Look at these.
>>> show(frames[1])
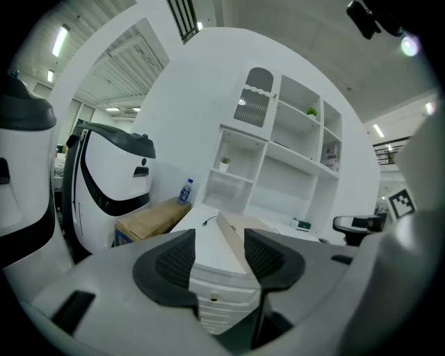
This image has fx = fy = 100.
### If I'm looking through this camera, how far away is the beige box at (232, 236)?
approx. 34.3 centimetres

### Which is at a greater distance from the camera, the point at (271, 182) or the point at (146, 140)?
the point at (271, 182)

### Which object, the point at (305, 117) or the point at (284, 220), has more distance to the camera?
the point at (284, 220)

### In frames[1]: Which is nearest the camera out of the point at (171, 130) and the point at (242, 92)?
the point at (242, 92)

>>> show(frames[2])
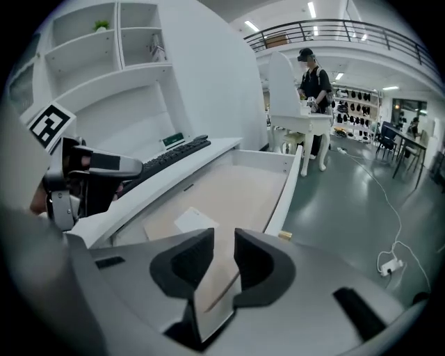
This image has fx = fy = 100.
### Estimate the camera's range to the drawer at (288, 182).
approx. 18.0 centimetres

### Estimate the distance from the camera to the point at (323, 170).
approx. 117.9 centimetres

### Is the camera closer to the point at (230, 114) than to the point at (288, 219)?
no

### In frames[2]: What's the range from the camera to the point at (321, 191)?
approx. 92.9 centimetres

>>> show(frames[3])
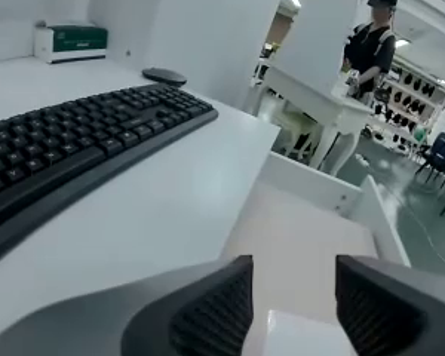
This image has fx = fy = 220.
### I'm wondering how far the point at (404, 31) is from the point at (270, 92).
approx. 370.1 centimetres

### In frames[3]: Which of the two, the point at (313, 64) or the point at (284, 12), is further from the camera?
the point at (284, 12)

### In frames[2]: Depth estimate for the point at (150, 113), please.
approx. 60.2 centimetres

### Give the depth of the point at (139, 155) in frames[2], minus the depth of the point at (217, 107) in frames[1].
-29.7 centimetres

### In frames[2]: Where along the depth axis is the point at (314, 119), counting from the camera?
approx. 85.0 centimetres

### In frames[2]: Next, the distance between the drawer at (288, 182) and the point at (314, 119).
approx. 125.2 centimetres

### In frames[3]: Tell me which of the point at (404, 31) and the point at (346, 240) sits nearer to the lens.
the point at (346, 240)

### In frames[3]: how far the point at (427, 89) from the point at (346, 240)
approx. 489.8 centimetres

